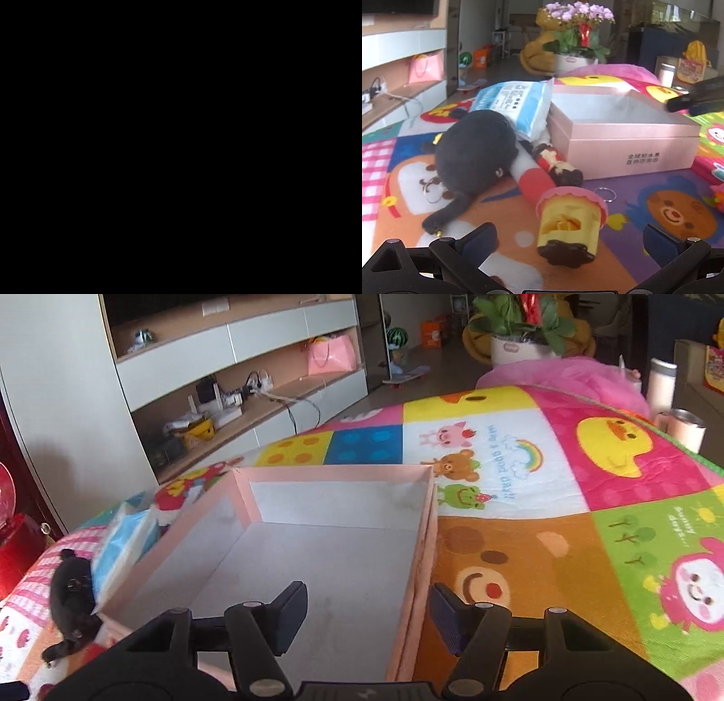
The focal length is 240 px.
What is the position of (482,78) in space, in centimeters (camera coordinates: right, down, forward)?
(-82.5, -93.0, 315.0)

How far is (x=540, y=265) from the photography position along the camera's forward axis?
16.7 centimetres

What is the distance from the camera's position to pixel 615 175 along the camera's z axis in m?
0.28

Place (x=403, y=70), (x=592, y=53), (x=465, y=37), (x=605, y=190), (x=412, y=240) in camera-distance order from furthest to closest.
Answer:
(x=465, y=37) → (x=403, y=70) → (x=592, y=53) → (x=605, y=190) → (x=412, y=240)

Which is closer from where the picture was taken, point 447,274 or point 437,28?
point 447,274

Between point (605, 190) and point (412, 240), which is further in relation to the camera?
point (605, 190)

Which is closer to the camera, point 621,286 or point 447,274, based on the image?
point 447,274

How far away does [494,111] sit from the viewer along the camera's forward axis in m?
0.24

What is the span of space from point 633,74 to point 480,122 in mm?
799

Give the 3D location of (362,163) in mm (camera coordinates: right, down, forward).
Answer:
(-255, 17, 272)

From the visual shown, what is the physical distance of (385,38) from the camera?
3.839ft

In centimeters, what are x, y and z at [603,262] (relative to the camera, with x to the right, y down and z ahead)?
(4.6, 8.9, 16.9)

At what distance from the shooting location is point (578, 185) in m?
0.23

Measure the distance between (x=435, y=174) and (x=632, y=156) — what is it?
0.762 ft

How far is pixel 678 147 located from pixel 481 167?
238mm

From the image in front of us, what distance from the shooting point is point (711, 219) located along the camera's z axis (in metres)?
0.21

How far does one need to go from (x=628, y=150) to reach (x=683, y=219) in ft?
0.32

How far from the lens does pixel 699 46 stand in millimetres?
1902

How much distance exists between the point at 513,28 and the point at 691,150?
5.63 metres

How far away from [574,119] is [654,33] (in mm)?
2150

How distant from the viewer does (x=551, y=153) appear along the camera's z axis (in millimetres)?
249

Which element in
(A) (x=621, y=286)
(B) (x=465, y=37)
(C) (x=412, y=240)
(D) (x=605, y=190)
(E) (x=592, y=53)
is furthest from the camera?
(B) (x=465, y=37)

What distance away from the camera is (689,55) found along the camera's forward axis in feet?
6.38
